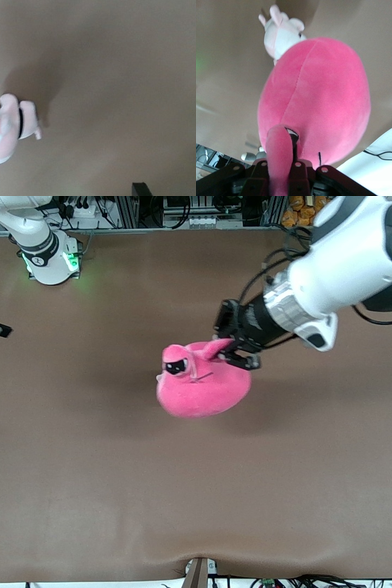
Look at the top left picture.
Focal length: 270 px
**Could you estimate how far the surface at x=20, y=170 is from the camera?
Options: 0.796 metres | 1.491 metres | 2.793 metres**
0.796 metres

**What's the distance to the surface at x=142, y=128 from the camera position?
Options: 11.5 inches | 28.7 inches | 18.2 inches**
28.7 inches

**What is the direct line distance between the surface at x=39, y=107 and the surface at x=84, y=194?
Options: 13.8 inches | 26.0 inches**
13.8 inches

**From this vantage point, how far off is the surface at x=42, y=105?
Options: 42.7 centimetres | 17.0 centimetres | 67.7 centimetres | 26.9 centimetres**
67.7 centimetres

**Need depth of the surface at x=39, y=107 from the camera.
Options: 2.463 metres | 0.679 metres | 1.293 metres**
0.679 metres

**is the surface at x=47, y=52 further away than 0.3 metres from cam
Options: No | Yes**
Yes

